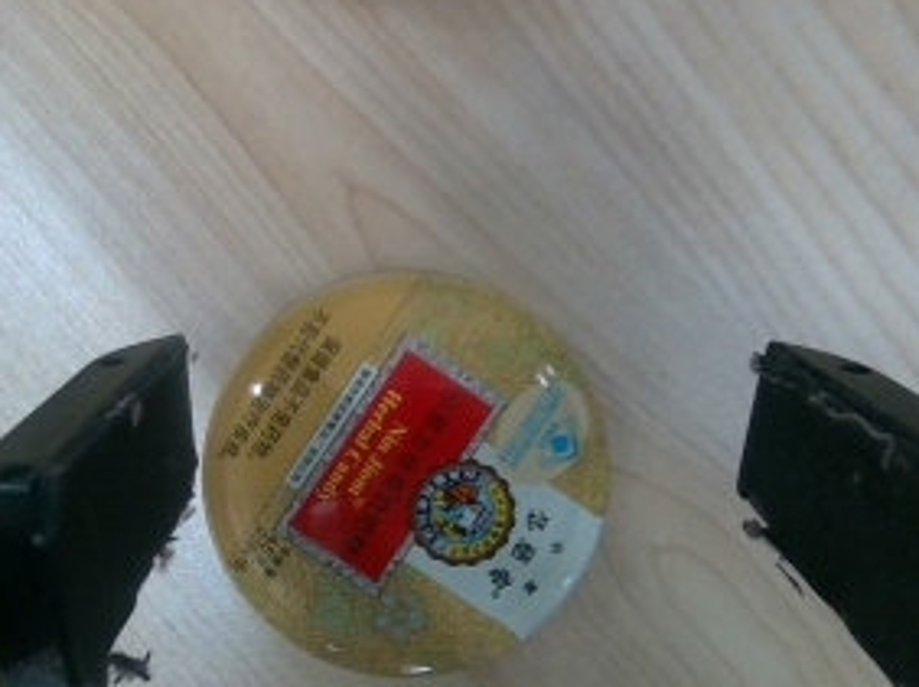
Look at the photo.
A gripper closing on the round herbal candy tin at (408, 457) needs an opening of about 69mm.
The round herbal candy tin at (408, 457) is at a depth of 120mm.
